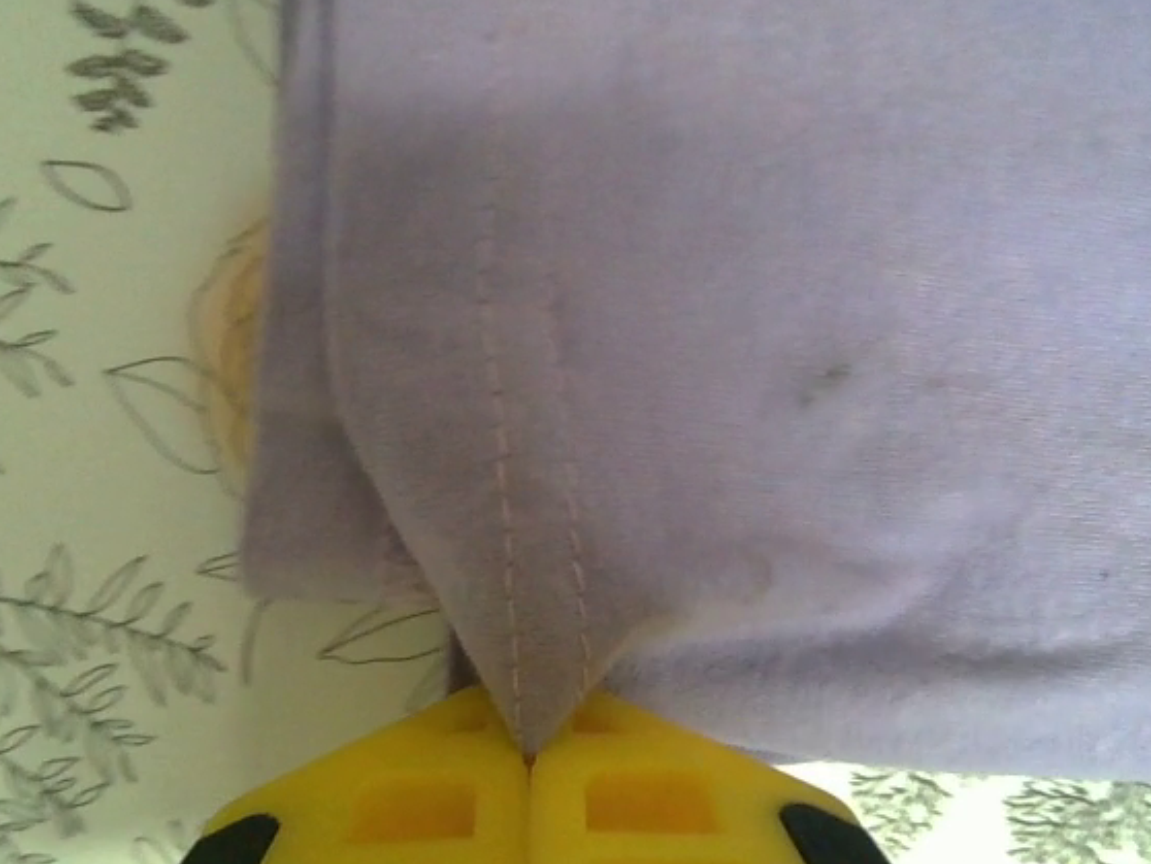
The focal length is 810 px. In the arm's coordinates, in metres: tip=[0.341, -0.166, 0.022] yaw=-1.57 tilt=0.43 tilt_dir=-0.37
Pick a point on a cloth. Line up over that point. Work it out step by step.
Cloth: pixel (718, 275)
Spot straight below the gripper: (521, 705)
Offset right in the image: about 0.024 m
Offset up in the image: about 0.052 m
Image right, in the arm's axes = (cos(yaw), sin(yaw)) = (cos(-1.57), sin(-1.57)) = (0.001, -1.000)
Image up, in the arm's axes = (-sin(yaw), cos(yaw)) = (1.000, 0.001)
Move = offset right * image right + offset up * image up = 0.024 * (0.001, -1.000) + 0.052 * (1.000, 0.001) = (0.052, -0.024) m
Goal = tip + move = (0.341, -0.166) + (0.052, -0.024) = (0.393, -0.190) m
Distance to move = sqrt(0.052^2 + (-0.024)^2) = 0.057 m
Lined up before moving (within 0.02 m)? 0.057 >= 0.02, so no
